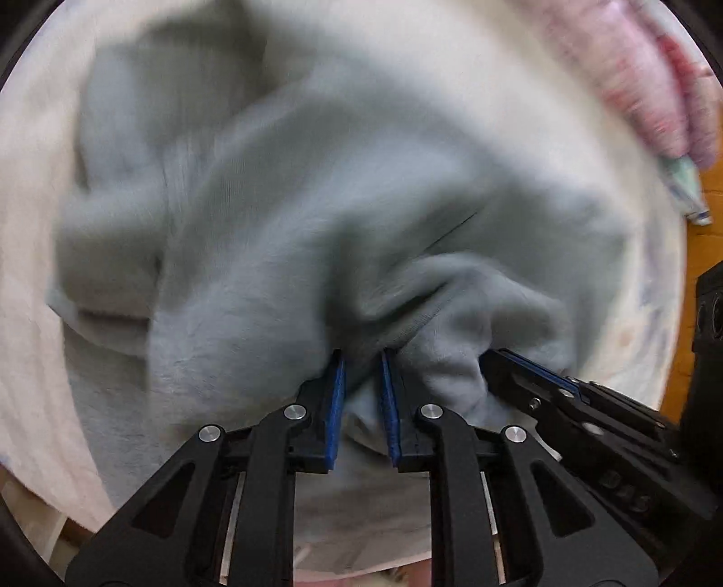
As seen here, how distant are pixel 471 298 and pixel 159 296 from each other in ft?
0.481

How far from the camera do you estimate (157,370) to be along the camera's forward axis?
9.6 centimetres

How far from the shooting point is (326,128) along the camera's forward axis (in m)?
0.121

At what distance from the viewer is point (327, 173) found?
12.2 cm

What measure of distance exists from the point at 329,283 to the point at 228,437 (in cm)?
7.3

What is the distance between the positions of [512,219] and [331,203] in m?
0.124

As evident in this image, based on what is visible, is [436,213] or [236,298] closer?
[236,298]

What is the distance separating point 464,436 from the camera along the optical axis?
0.221ft

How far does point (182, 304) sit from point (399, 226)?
0.354ft

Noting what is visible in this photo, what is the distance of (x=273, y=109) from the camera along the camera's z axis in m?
0.113

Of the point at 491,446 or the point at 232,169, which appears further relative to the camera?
the point at 232,169

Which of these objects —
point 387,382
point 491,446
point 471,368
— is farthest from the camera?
point 471,368

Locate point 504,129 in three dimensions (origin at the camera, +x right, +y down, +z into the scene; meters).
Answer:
(0.116, -0.132, 0.177)

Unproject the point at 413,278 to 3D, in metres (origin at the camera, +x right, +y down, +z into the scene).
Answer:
(0.023, -0.006, 0.122)

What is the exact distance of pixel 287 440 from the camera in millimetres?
69

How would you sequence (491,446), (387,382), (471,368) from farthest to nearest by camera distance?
(471,368), (387,382), (491,446)

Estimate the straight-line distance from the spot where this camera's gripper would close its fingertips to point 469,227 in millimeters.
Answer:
94

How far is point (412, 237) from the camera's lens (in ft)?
0.423

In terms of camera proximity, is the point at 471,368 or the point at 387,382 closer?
the point at 387,382

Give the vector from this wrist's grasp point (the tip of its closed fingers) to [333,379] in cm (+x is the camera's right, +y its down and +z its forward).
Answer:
(-1.1, -0.1, -2.8)

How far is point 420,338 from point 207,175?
123mm

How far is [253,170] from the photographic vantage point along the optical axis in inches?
4.49

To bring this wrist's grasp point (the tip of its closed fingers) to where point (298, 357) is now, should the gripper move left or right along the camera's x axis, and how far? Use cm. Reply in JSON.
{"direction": "left", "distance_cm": 2.6}

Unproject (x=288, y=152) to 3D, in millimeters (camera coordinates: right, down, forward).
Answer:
(-35, -66, 117)

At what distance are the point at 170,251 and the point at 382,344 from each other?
0.109m

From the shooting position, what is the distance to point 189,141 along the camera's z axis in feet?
0.358

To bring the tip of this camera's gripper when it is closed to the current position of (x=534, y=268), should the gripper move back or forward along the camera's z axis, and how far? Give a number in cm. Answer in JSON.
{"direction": "forward", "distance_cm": 4.0}
